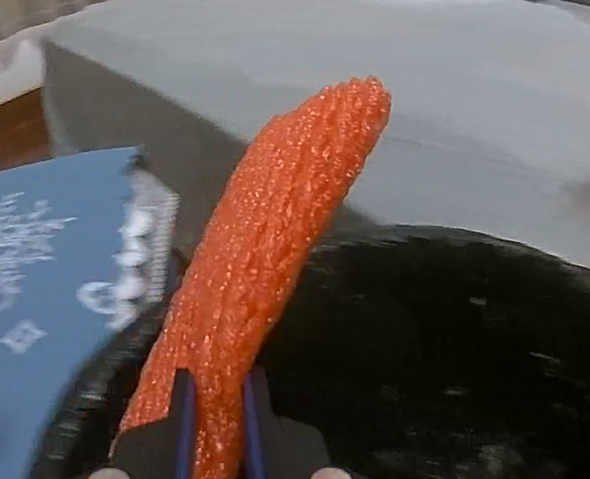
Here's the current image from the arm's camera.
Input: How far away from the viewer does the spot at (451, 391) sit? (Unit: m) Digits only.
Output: 0.326
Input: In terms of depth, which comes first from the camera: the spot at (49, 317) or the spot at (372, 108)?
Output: spot at (372, 108)
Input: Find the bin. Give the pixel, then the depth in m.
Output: (509, 382), 0.300 m
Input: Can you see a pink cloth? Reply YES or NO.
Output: NO
